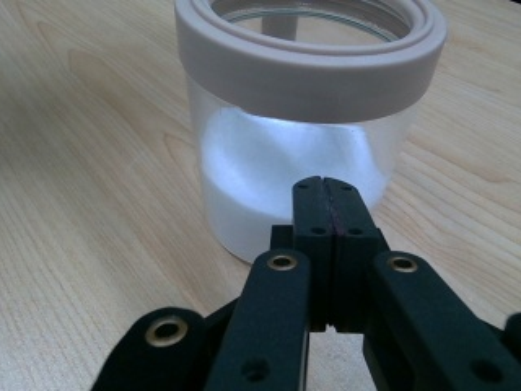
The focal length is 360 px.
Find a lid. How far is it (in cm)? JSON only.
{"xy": [288, 79], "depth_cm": 8.1}
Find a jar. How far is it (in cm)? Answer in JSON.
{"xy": [311, 69], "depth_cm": 7.9}
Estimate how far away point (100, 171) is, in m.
0.175
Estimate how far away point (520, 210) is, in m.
0.182
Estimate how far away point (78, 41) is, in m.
0.266
